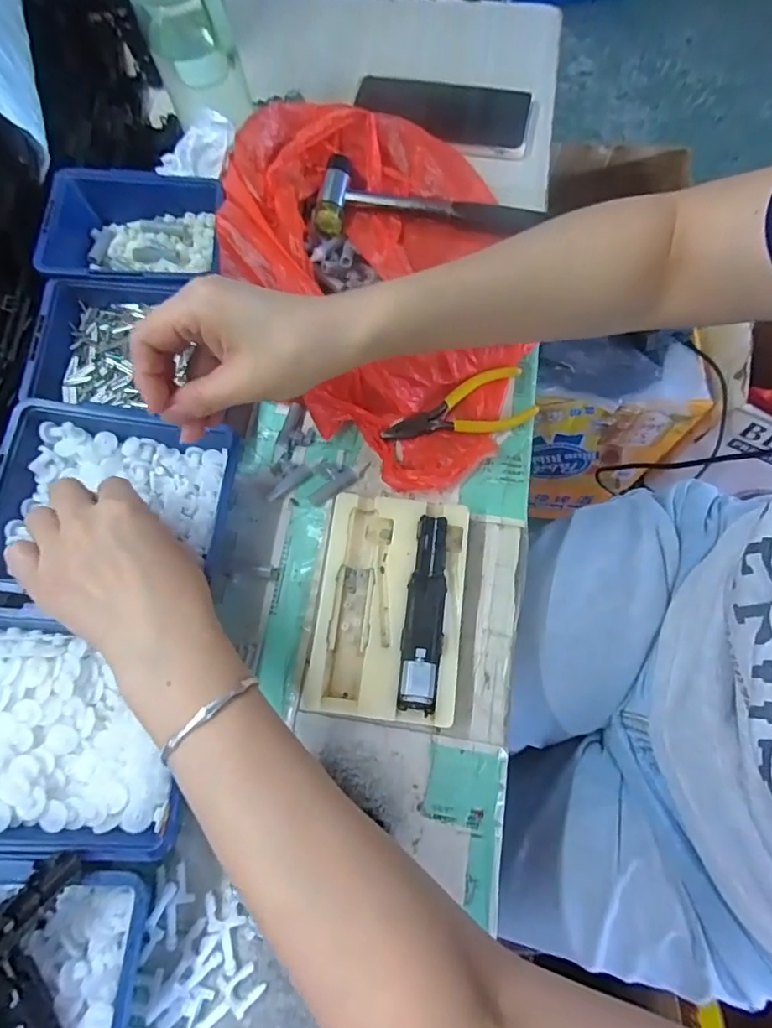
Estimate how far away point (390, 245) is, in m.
0.37
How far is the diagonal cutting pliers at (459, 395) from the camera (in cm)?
38.7
